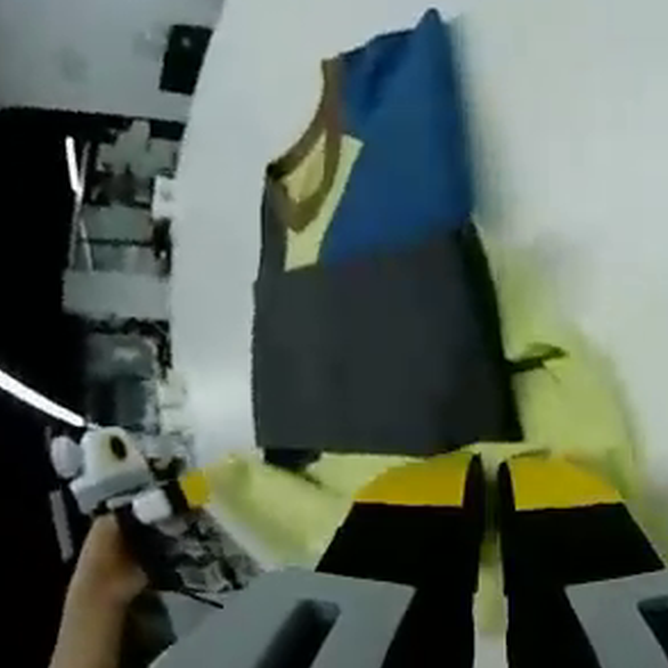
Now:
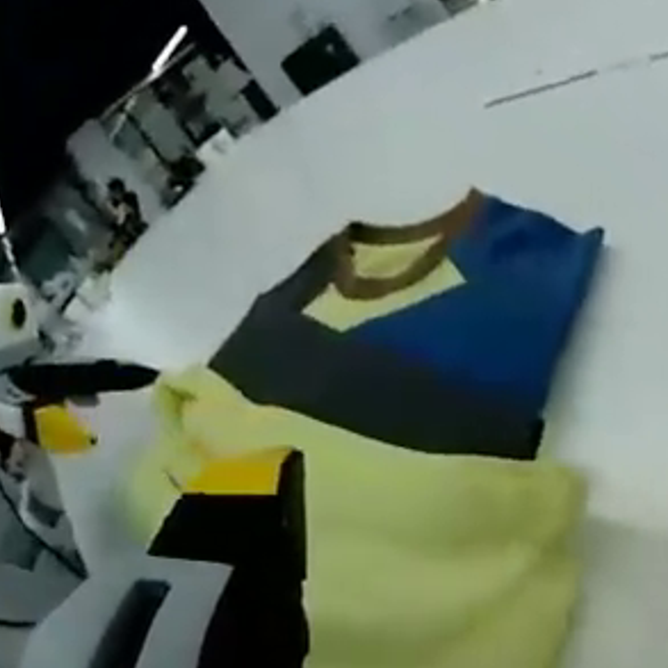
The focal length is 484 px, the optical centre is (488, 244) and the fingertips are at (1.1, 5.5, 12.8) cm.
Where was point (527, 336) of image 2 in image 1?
[426, 150]
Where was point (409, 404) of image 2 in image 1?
[387, 285]
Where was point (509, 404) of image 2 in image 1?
[446, 227]
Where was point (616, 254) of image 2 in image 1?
[459, 22]
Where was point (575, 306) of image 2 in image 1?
[451, 97]
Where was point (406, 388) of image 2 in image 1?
[376, 271]
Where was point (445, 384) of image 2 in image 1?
[396, 244]
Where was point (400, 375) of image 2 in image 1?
[370, 264]
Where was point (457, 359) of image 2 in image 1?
[394, 214]
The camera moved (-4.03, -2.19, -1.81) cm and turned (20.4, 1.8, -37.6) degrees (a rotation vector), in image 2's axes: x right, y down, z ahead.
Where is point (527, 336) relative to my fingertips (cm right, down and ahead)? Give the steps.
Match in image 1: (426, 150)
Lens distortion: small
Corrected for the turn = (426, 150) rotated by (-20.4, -1.8, 37.6) degrees = (427, 289)
Parallax in x = 427 - 527 = -100 px
Pixels from centre = 427 - 488 = -61 px
Depth = (focal length · move right - pixels from centre · move ahead) / parallax = (484 · (-4.03) - (-61) · (-1.81)) / (-100) = (-1950.52 - 110.41) / (-100) = -2060.93 / (-100) = 20.6 cm
Right of the camera = (x - centre x) · depth / focal length = (527 - 488) · 20.6 / 484 = 1.7 cm
Down from the camera = (y - centre y) · depth / focal length = (336 - 244) · 20.6 / 484 = 3.9 cm
From the fingertips = (right, down, depth) - fingertips = (1.7, 3.9, 20.6) - (1.1, 5.5, 12.8) = (0.6, -1.6, 7.8) cm
Would closing now pinch that exact spot? no
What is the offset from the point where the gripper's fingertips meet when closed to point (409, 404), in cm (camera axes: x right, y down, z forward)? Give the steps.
Match in image 1: (387, 285)
Lens distortion: small
Corrected for the turn = (387, 285) rotated by (-20.4, -1.8, 37.6) degrees = (302, 375)
Parallax in x = 302 - 409 = -107 px
Pixels from centre = 302 - 488 = -186 px
Depth = (focal length · move right - pixels from centre · move ahead) / parallax = (484 · (-4.03) - (-186) · (-1.81)) / (-107) = (-1950.52 - 336.66) / (-107) = -2287.18 / (-107) = 21.4 cm
Right of the camera ≈ -3.7 cm
Down from the camera ≈ 7.4 cm
From the fingertips = (right, down, depth) - fingertips = (-3.7, 7.4, 21.4) - (1.1, 5.5, 12.8) = (-4.8, 1.9, 8.6) cm
Would closing now pinch that exact spot? no
